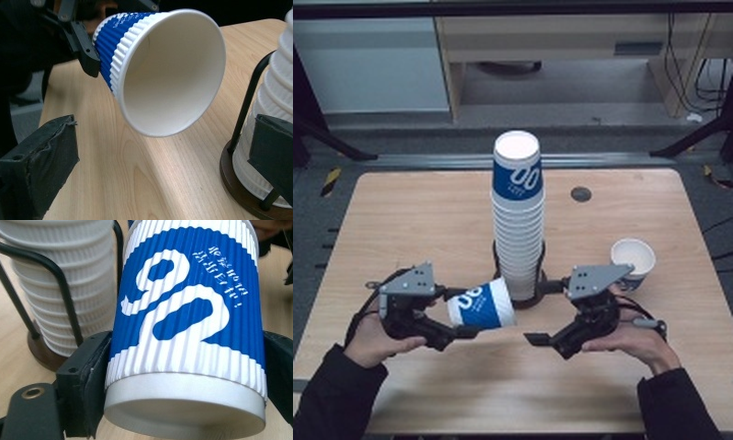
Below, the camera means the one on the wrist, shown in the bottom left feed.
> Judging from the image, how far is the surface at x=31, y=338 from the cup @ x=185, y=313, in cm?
22.3
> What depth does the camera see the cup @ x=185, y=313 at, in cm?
6.3
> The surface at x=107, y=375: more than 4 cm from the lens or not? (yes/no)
yes
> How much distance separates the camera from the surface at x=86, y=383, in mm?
69
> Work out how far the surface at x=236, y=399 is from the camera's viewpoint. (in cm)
5.3
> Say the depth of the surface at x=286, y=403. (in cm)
7.0
